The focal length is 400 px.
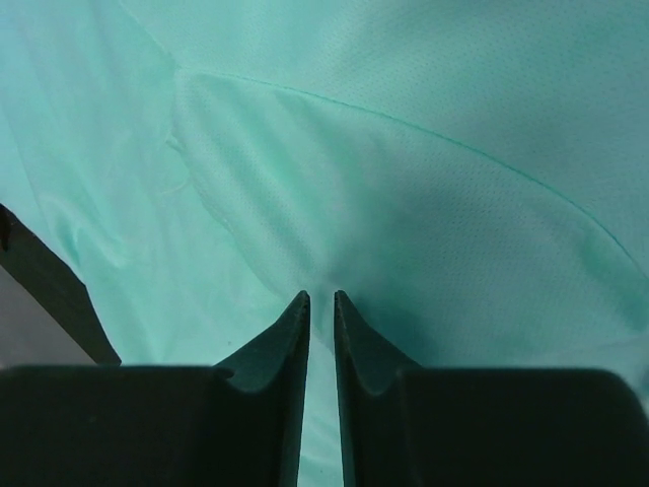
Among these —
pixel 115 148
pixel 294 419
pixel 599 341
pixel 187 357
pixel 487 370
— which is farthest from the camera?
pixel 187 357

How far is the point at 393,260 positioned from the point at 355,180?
0.101ft

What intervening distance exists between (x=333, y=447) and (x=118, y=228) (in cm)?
17.9

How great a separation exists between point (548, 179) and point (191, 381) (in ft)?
0.35

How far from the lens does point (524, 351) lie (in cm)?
13.0

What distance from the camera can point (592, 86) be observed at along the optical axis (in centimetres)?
9.6

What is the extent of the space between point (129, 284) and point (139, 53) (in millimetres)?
143

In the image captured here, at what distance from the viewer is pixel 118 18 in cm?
17.5

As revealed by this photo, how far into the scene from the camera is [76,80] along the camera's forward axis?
0.21 meters

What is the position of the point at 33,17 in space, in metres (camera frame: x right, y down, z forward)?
(-0.153, -0.121, 0.207)

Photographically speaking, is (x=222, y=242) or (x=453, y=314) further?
(x=222, y=242)

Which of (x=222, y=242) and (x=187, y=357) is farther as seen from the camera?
(x=187, y=357)

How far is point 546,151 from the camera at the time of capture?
106 mm

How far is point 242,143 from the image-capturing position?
15.8 centimetres

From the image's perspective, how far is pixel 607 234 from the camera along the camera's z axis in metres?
0.10

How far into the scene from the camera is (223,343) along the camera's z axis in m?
0.22

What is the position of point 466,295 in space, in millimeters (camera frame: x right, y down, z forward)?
(47, 16, 131)

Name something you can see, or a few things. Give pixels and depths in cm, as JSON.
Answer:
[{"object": "mint fabric", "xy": [426, 182], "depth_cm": 12.2}]
